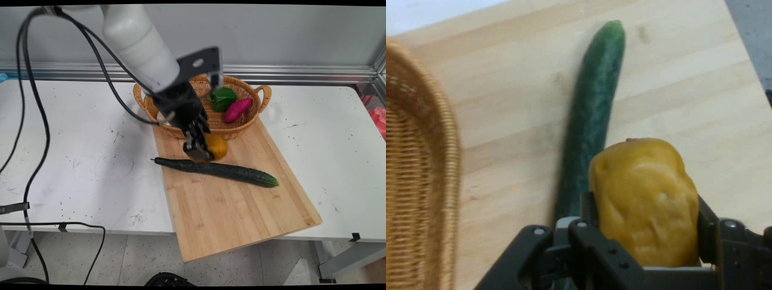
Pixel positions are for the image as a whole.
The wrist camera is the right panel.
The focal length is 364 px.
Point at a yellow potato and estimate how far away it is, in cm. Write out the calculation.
Pixel: (645, 199)
Edges: (596, 203), (698, 203)
Span in the image = 698 - 596 = 102 px
Physical span ~ 4.2 cm
Distance = focal length * physical span / span in the image = 364 * 4.2 / 102 = 15.0 cm
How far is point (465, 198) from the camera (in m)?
0.344
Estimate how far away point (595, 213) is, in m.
0.150
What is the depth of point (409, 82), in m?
0.320
